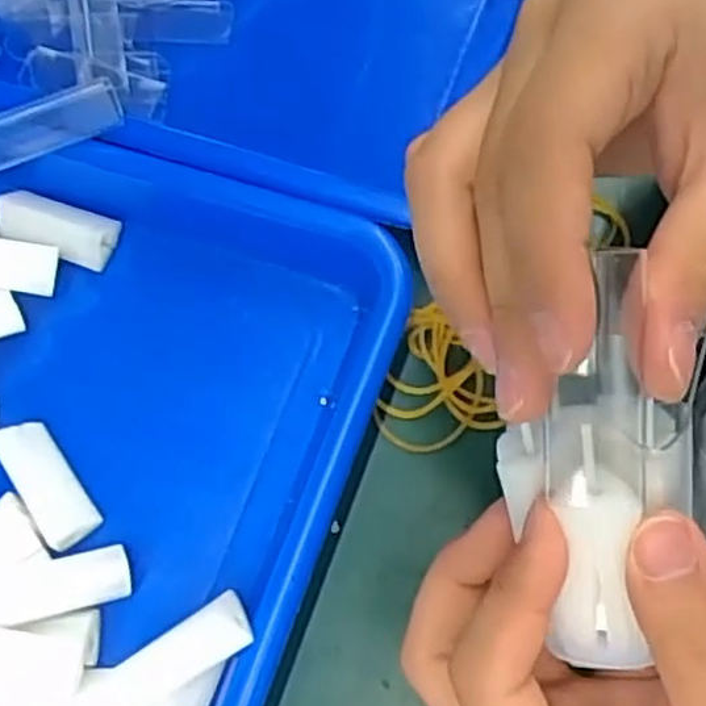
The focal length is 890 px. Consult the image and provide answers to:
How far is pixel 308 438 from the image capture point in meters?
0.315

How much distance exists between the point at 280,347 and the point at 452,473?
0.079m

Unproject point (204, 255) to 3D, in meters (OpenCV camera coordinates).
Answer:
(-0.058, -0.038, 0.347)

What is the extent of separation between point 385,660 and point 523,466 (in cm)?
11.9

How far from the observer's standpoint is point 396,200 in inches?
12.39

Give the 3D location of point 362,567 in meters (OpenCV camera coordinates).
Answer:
(0.003, 0.073, 0.302)

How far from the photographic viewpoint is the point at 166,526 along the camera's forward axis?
1.022 feet

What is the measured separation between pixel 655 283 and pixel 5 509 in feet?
0.763

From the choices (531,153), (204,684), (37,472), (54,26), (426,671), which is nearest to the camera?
(531,153)

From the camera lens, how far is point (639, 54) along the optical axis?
178 mm

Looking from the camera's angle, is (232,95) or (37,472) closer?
(37,472)

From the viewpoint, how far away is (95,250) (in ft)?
1.124

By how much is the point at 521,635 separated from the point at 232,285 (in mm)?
193

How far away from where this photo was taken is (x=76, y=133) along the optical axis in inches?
13.42

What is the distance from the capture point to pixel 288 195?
322mm

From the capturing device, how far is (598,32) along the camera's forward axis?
0.576 feet

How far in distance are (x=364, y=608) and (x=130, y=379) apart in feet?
0.398

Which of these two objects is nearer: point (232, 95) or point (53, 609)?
point (53, 609)

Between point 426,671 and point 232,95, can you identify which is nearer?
point 426,671

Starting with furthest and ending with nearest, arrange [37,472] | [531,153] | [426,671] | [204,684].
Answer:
1. [37,472]
2. [204,684]
3. [426,671]
4. [531,153]

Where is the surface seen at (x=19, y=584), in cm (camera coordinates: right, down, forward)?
(-10.8, 7.5, 29.1)

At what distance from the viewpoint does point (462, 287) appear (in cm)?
19.8

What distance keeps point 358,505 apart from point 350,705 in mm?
65
